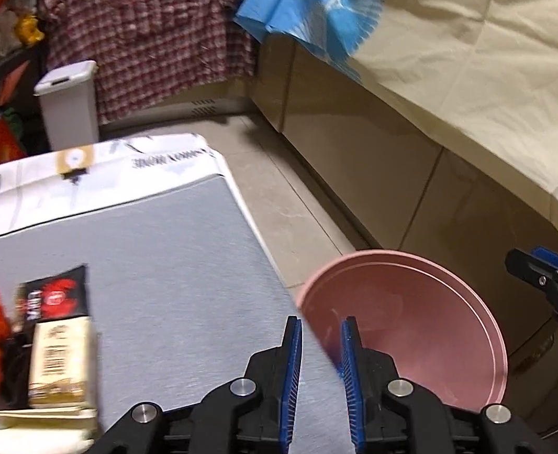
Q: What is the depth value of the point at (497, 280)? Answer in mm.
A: 385 millimeters
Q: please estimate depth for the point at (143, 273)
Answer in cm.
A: 28 centimeters
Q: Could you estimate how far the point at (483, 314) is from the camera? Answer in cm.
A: 33 centimeters
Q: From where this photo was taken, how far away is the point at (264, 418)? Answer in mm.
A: 68 millimeters
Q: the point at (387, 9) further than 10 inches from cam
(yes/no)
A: yes
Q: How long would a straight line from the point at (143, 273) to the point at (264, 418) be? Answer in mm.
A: 250 millimeters
